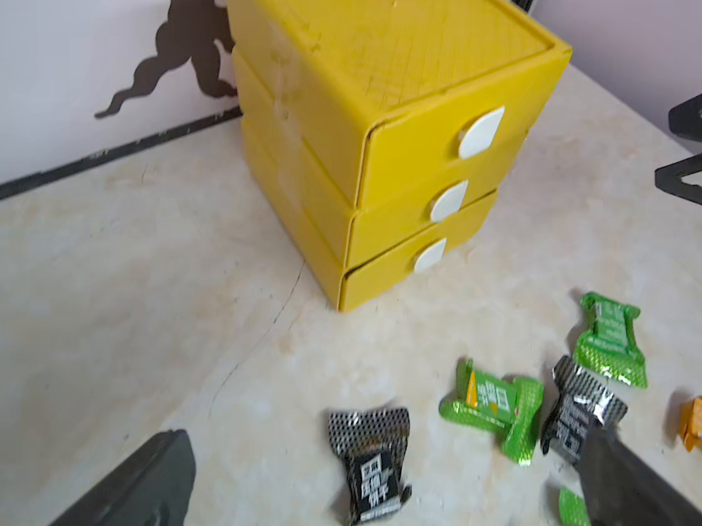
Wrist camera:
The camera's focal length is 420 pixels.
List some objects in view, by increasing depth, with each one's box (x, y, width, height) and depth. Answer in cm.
1. yellow drawer box: [233, 50, 292, 220]; 30.4 cm
2. green candy wrapper: [439, 359, 105, 106]; 35.6 cm
3. yellow drawer box: [243, 131, 253, 181]; 36.2 cm
4. black candy wrapper: [540, 356, 87, 110]; 37.8 cm
5. green candy wrapper: [575, 292, 73, 96]; 41.4 cm

